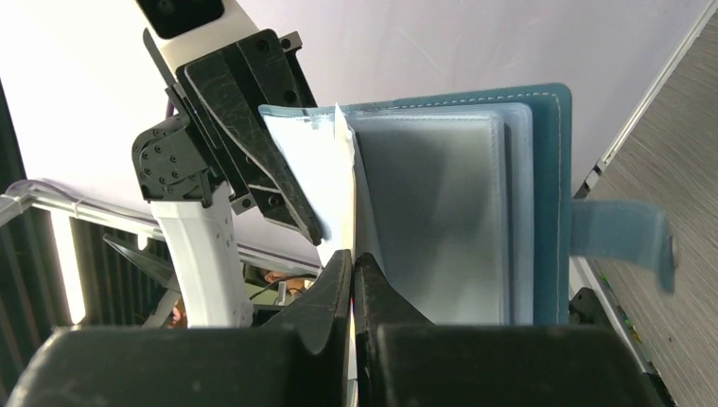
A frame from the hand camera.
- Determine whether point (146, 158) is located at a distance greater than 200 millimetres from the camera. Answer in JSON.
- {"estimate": true}
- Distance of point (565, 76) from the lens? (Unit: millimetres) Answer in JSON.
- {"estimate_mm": 578}
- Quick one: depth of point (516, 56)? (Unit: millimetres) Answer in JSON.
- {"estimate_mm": 570}
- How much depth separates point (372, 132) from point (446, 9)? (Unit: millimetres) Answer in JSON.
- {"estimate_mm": 392}
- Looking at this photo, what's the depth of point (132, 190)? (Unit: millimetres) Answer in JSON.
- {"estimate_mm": 760}
